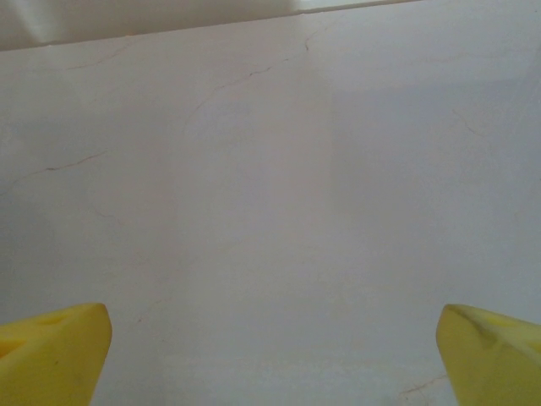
**Question:** Has pixel [170, 192] got more than 10 cm of space between it and the camera?
**Answer:** Yes.

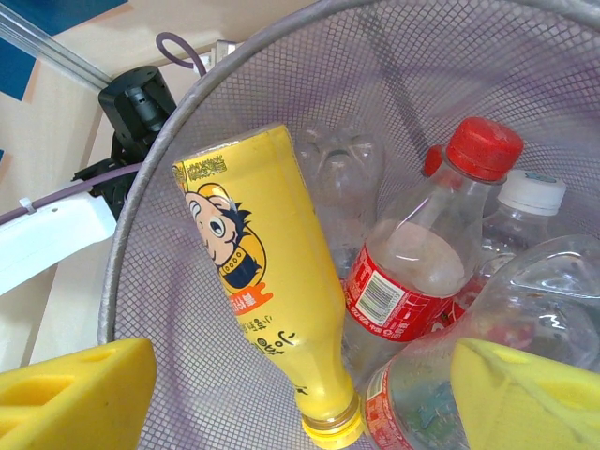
**Question:** Has pixel [82, 44] got more than 42 cm of space between it and the camera?
**Answer:** Yes.

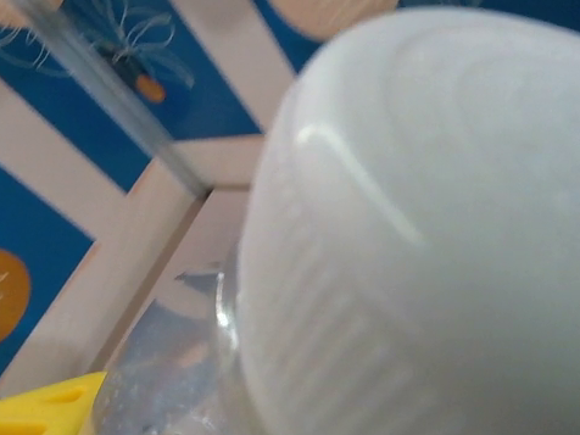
**Question:** Has pixel [219, 189] got more than 200 cm of space between it and the camera?
**Answer:** No.

